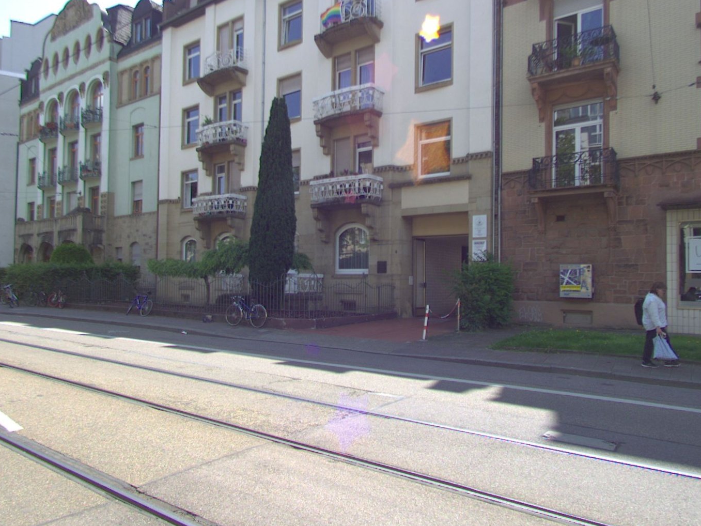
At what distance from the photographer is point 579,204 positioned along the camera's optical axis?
16579 mm

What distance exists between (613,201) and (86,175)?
30347 millimetres

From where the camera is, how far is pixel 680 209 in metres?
15.1

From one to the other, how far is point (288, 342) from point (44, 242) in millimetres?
27200

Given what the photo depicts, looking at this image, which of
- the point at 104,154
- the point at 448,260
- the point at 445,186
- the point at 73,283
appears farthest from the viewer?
the point at 104,154

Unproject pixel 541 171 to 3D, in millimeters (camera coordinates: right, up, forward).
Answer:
(6245, 2911, 17245)

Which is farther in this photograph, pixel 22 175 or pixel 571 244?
pixel 22 175

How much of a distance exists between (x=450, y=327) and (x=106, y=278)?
61.2 feet

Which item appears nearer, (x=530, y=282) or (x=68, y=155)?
(x=530, y=282)

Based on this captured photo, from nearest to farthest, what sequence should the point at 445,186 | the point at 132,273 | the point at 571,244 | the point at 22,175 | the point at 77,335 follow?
the point at 77,335, the point at 571,244, the point at 445,186, the point at 132,273, the point at 22,175

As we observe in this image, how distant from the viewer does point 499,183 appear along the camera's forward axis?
59.3 ft

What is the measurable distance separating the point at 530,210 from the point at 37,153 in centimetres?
3635

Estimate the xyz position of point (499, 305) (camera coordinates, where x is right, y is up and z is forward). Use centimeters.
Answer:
(464, -129, 1636)

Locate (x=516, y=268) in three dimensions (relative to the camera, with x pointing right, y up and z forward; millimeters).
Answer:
(5544, -197, 17555)

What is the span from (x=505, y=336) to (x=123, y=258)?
25.2m

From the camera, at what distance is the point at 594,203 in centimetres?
1631

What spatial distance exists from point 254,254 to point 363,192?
5256 mm

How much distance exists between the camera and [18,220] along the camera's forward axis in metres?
40.7

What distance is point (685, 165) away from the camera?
14989 millimetres

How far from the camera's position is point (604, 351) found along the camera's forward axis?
428 inches

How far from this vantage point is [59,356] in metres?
9.97

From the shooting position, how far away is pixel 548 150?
17.2 m

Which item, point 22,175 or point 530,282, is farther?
point 22,175
